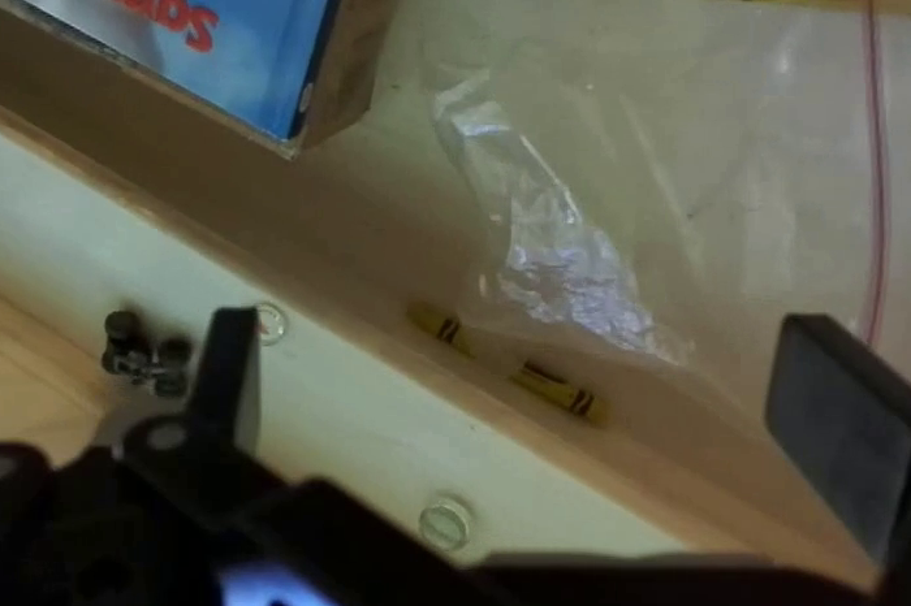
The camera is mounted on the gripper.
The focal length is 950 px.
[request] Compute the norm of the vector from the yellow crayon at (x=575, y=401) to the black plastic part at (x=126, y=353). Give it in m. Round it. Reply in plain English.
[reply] Best guess: 0.18 m.
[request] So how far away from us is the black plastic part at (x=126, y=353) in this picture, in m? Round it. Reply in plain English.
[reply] It's 0.37 m away.
